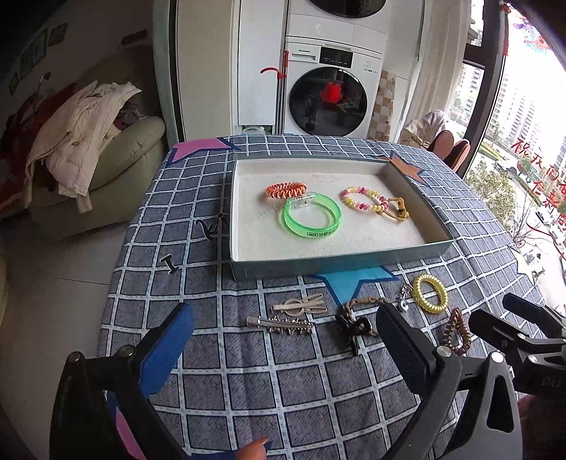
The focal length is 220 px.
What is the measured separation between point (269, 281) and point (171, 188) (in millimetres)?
244

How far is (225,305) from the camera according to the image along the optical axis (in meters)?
0.202

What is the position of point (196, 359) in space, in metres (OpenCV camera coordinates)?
(-0.081, 0.107, 0.166)

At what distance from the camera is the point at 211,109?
0.874 metres

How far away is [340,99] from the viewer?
1098 mm

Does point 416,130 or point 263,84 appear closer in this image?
point 416,130

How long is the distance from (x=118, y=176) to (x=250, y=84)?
2.930 ft

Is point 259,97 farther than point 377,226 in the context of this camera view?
Yes

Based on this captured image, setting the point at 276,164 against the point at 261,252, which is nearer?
the point at 261,252

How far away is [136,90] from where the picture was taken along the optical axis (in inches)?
26.99

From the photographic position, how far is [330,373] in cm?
16.4

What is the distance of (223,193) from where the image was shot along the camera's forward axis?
32.0cm

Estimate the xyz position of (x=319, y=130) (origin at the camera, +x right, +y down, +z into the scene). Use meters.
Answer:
(0.218, -0.712, 1.260)

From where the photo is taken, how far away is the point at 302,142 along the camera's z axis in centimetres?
46.8

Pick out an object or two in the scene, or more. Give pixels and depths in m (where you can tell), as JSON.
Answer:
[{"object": "orange spiral tie", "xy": [285, 190]}, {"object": "grey tray", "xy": [339, 259], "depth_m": 0.217}, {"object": "green bangle", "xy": [308, 231]}, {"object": "washing machine", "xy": [329, 99], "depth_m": 1.096}, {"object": "yellow cord bracelet", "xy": [397, 212]}, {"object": "sofa", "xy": [116, 177], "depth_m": 0.695}]

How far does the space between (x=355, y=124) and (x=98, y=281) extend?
68.25 inches

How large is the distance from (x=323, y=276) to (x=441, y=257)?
19.2cm

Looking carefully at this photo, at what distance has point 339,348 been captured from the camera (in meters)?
0.181
